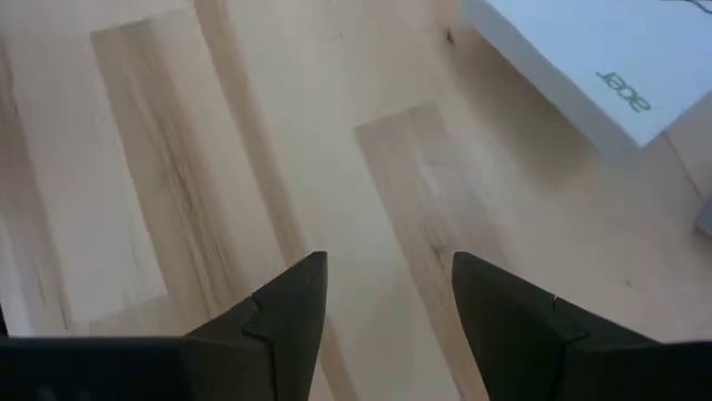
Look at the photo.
Lateral offset, tool tip to the white box at (590, 56)?
1: left 7 cm 2: right 7 cm
Answer: 2
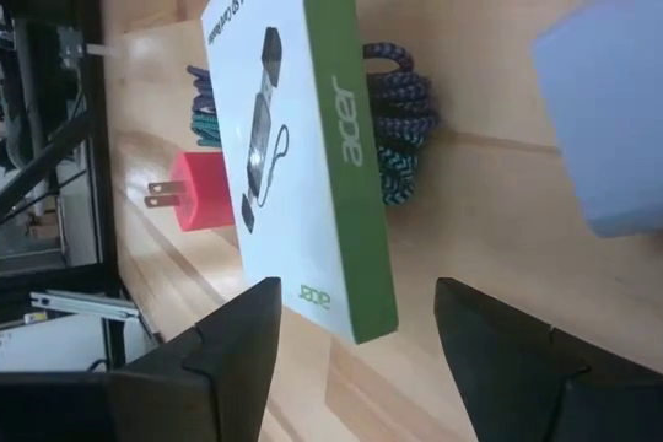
Lateral offset, tool tip to the pale blue cube at (639, 117)?
1: right 4 cm 2: left 4 cm
Answer: 1
